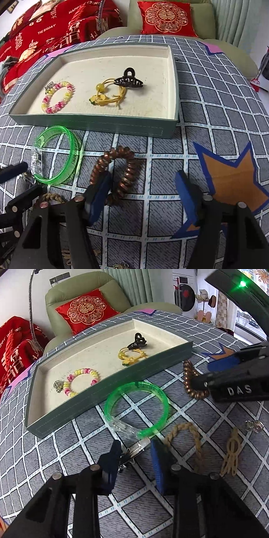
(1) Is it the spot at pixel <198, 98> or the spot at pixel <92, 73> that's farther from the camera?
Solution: The spot at pixel <92, 73>.
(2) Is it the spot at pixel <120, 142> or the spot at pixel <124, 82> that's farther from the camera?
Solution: The spot at pixel <124, 82>.
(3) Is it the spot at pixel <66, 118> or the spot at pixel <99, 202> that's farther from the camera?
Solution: The spot at pixel <66, 118>.
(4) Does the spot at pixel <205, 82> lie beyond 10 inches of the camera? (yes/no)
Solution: No.
